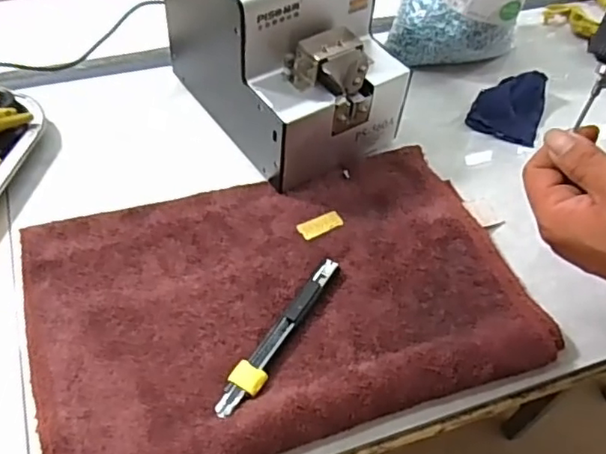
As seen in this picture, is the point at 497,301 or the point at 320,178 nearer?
the point at 497,301

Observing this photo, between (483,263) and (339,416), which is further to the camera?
(483,263)

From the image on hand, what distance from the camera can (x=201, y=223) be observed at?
0.46 meters

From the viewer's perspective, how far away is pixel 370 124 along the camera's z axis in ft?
1.62

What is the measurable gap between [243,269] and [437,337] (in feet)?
0.48

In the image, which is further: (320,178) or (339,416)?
(320,178)

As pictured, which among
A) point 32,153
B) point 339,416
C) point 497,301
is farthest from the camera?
point 32,153

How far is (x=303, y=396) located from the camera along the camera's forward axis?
0.37 metres

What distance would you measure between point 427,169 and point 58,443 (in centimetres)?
34.4

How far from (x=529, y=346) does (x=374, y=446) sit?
0.410 feet

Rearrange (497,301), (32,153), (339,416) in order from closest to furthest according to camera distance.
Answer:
(339,416) → (497,301) → (32,153)

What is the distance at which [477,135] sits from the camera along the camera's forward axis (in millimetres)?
553

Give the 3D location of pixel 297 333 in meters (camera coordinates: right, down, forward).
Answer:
(-0.004, 0.072, 0.404)

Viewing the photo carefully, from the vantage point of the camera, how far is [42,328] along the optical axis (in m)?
0.39

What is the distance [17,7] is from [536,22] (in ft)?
1.84

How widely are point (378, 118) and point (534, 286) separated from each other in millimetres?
182

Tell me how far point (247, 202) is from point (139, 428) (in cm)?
19.3

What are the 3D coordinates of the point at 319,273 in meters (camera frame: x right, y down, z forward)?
(0.012, 0.034, 0.428)

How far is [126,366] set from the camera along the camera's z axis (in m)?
0.38

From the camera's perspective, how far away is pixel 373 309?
0.42 m

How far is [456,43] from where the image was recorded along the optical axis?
0.57 meters

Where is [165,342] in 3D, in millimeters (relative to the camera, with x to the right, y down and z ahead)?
(-91, 77, 394)

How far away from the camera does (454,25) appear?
1.829 ft
